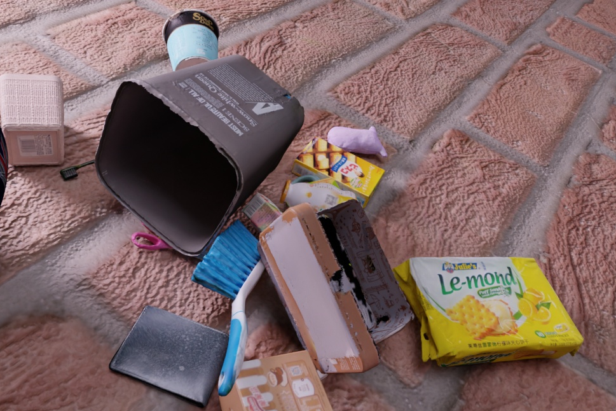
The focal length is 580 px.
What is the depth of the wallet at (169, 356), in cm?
68.5
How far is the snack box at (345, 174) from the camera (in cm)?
99.3
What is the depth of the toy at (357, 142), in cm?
106.6
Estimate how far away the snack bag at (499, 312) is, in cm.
81.7
